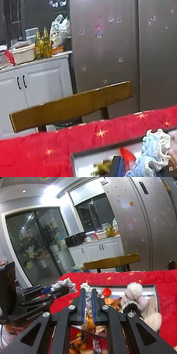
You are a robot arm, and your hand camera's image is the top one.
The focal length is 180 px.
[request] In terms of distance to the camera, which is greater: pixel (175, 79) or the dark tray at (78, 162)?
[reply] pixel (175, 79)
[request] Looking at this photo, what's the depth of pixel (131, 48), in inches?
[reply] 46 in
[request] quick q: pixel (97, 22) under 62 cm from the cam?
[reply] no
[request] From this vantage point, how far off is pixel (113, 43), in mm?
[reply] 1155 mm
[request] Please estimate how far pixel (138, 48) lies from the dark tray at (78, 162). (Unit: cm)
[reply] 102 cm
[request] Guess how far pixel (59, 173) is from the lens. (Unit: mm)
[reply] 327 mm
